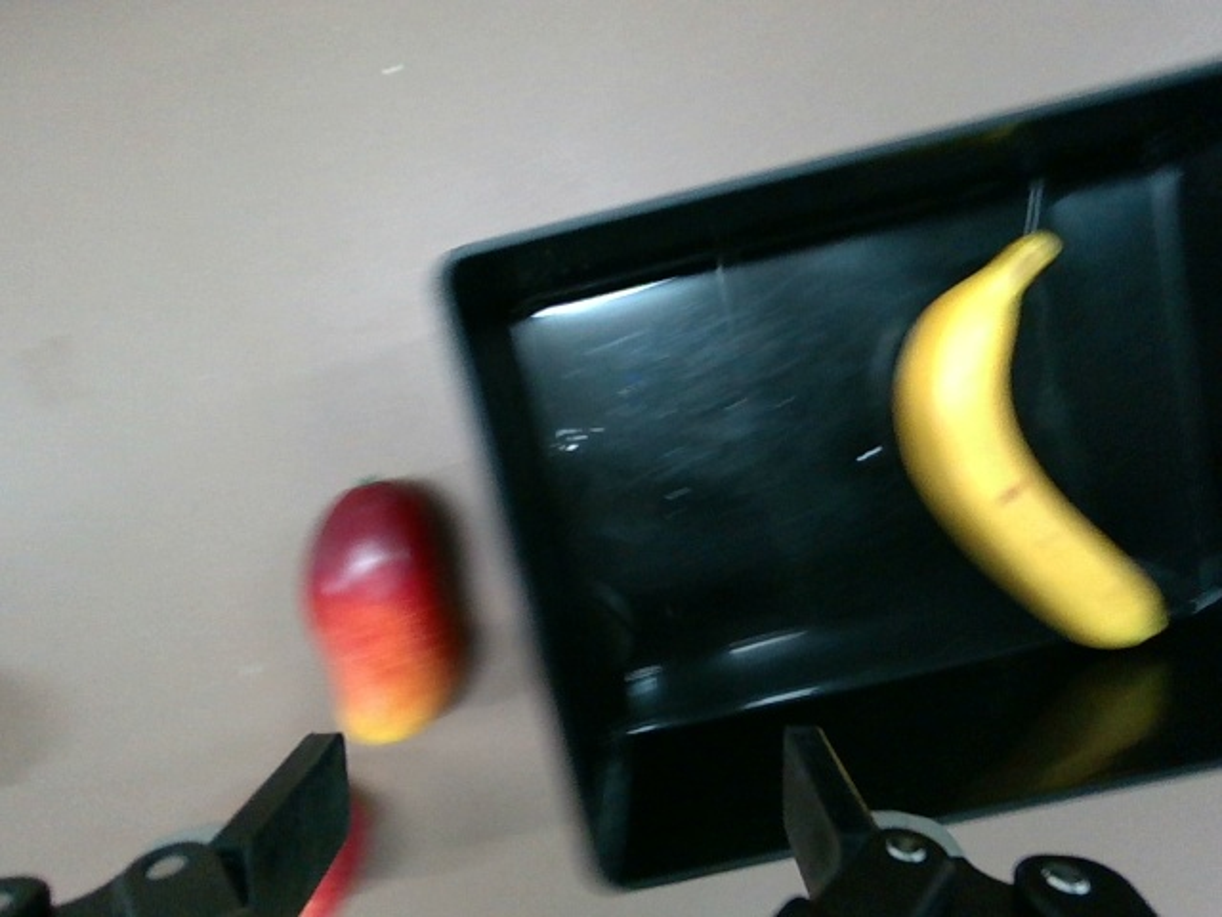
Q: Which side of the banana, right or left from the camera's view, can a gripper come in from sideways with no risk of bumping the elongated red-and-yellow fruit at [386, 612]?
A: right
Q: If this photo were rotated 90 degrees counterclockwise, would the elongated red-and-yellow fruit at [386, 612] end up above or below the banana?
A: below
